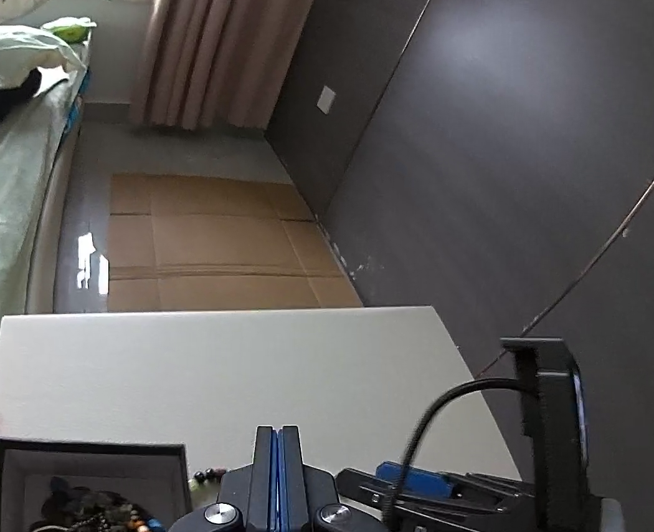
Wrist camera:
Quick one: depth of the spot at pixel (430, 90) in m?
The estimated depth of the spot at pixel (430, 90) from the camera is 0.877 metres.
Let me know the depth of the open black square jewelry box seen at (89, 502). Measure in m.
Along the camera's viewing axis, the open black square jewelry box seen at (89, 502) is 0.140 metres out.
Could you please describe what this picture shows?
The picture shows a black gripper at a white table holding an open box of small items, in a room with a bed, a pinkish-brown curtain, a dark panelled surface and a flat piece of cardboard on the floor.
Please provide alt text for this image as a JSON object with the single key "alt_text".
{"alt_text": "A black gripper in front of a white tabletop with an open box of small items, with a bed, a curtain and flat cardboard on the floor beyond."}
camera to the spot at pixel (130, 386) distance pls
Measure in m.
The range from the camera to the spot at pixel (130, 386) is 0.230 metres.
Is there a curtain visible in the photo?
Yes, there is.
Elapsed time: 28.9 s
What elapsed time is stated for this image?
The stated elapsed time is 28.9 seconds.
